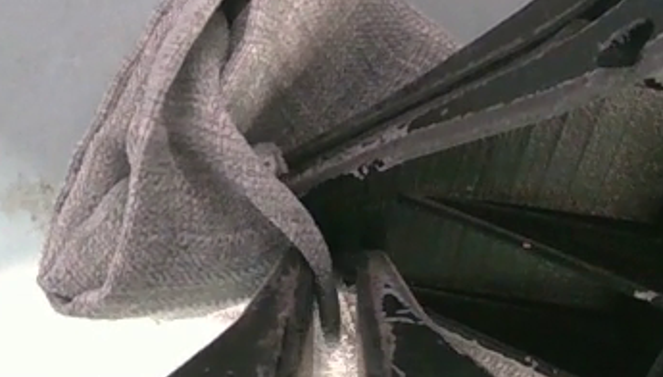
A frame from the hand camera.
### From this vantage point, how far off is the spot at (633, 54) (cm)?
roughly 11.1 centimetres

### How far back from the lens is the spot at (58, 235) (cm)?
roughly 14.5 centimetres

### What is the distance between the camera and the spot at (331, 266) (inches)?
roughly 5.6 inches

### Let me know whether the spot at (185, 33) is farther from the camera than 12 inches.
no

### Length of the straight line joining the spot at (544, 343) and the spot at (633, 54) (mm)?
roughly 56 millimetres

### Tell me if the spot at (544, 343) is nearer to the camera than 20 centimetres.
yes

